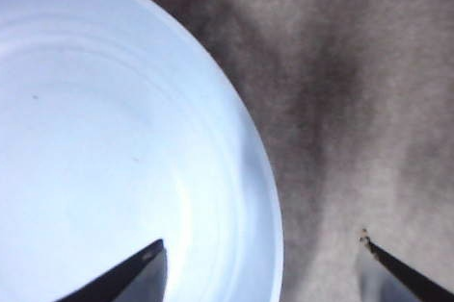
- image from the wrist: is it up or down to get on the plate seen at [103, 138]
- Move up in the image.
- Where is the plate left-right relative to the gripper fingers, and how far (centimeters)?
- 6.6 centimeters to the left or so.
